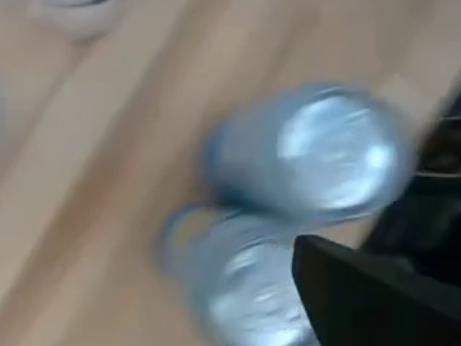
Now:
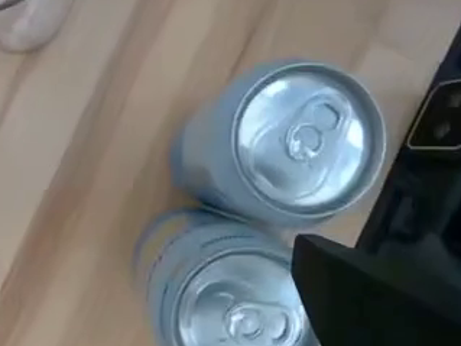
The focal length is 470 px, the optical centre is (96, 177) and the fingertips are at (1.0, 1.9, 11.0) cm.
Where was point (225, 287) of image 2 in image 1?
[255, 270]
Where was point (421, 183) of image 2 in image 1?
[415, 205]
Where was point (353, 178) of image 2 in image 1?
[372, 191]
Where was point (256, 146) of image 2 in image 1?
[297, 153]
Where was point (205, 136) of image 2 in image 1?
[250, 138]
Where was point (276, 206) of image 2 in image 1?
[308, 205]
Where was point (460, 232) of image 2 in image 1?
[445, 253]
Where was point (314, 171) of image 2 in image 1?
[342, 180]
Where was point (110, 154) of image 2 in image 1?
[144, 147]
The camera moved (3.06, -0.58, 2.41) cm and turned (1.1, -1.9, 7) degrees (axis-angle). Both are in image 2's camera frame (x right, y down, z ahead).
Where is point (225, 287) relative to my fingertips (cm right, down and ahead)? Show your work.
In image 1: (255, 270)
Lens distortion: small
With the camera's turn undone = (255, 270) rotated by (-1.1, 1.9, -7) degrees = (284, 259)
Disparity in x = 284 - 225 = 59 px
Pixels from centre = 284 - 96 = 188 px
Depth = (focal length × move right - pixels from centre × move ahead) / disparity = (470 × 3.06 - 188 × 2.41) / 59 = (1438.2 - 453.08) / 59 = 985.12 / 59 = 16.7 cm
Right of the camera = (x - centre x) × depth / focal length = (225 - 96) × 16.7 / 470 = 4.6 cm
Down from the camera = (y - centre y) × depth / focal length = (287 - 177) × 16.7 / 470 = 3.9 cm
Offset = (right, down, depth) - fingertips = (4.6, 3.9, 16.7) - (1.0, 1.9, 11.0) = (3.6, 2.0, 5.7) cm
Would closing now pinch that exact spot? no
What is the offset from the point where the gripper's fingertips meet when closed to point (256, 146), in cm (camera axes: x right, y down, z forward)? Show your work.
In image 1: (297, 153)
Lens distortion: small
With the camera's turn undone = (297, 153) rotated by (-1.1, 1.9, -7) degrees = (311, 136)
Disparity in x = 311 - 256 = 55 px
Pixels from centre = 311 - 96 = 215 px
Depth = (focal length × move right - pixels from centre × move ahead) / disparity = (470 × 3.06 - 215 × 2.41) / 55 = (1438.2 - 518.15) / 55 = 920.05 / 55 = 16.7 cm
Right of the camera = (x - centre x) × depth / focal length = (256 - 96) × 16.7 / 470 = 5.7 cm
Down from the camera = (y - centre y) × depth / focal length = (146 - 177) × 16.7 / 470 = -1.1 cm
Offset = (right, down, depth) - fingertips = (5.7, -1.1, 16.7) - (1.0, 1.9, 11.0) = (4.7, -3.0, 5.7) cm
Would closing now pinch that exact spot? no
